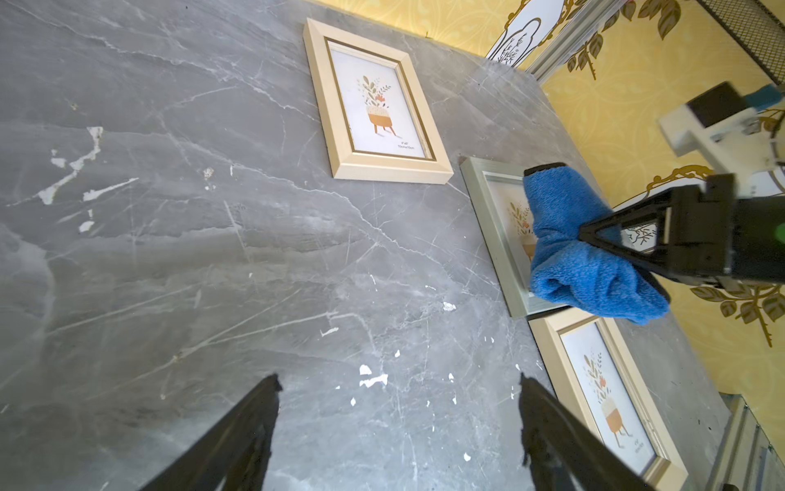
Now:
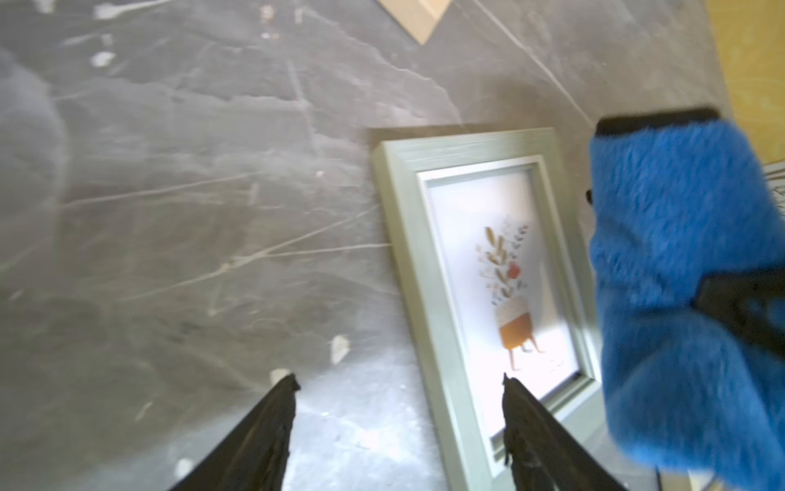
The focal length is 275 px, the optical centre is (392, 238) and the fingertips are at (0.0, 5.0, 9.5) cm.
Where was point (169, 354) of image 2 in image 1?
[126, 438]
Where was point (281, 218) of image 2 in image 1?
[220, 313]
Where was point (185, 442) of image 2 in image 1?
out of view
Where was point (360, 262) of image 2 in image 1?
[286, 336]
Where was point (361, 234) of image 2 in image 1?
[286, 313]
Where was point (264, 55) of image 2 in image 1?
[206, 200]
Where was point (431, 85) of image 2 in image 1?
[336, 196]
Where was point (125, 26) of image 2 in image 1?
[103, 202]
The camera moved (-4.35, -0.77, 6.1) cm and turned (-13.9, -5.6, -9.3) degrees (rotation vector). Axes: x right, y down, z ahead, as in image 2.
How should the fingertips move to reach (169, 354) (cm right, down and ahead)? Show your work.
Match in image 1: (126, 438)
Lens distortion: small, but non-square pixels can throw off triangulation
Estimated depth ≈ 11.2 cm
Right of the camera ≈ -9.1 cm
Down from the camera ≈ 4.4 cm
From the fingertips = (right, down, depth) − fingertips = (-9.1, 4.4, 11.2) − (0.0, 5.0, 9.5) = (-9.1, -0.6, 1.7) cm
Is that point where the fingertips would close? no
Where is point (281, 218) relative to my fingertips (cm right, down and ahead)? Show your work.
Match in image 1: (220, 313)
Lens distortion: small
Corrected for the turn = (220, 313) rotated by (13.9, 5.6, 9.3) degrees = (255, 218)
Parallax in x = 255 − 281 = -26 px
Pixels from centre = 255 − 392 = -137 px
Depth = (focal length × move right − pixels from centre × move ahead) / parallax = (275 × (-4.35) − (-137) × 6.1) / (-26) = (-1196.25 − (-835.7)) / (-26) = -360.55 / (-26) = 13.9 cm
Right of the camera = (x − centre x) × depth / focal length = (281 − 392) × 13.9 / 275 = -5.6 cm
Down from the camera = (y − centre y) × depth / focal length = (218 − 238) × 13.9 / 275 = -1.0 cm
From the fingertips = (right, down, depth) − fingertips = (-5.6, -1.0, 13.9) − (0.0, 5.0, 9.5) = (-5.6, -6.0, 4.4) cm
Is that point where the fingertips would close? no
